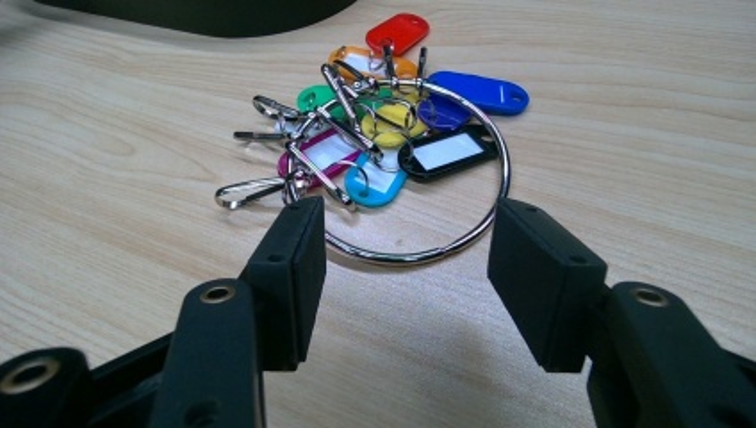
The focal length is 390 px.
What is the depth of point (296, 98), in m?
0.194
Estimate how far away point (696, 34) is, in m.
0.203
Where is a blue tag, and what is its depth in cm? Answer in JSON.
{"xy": [496, 95], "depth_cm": 17.6}
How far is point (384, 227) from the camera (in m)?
0.146
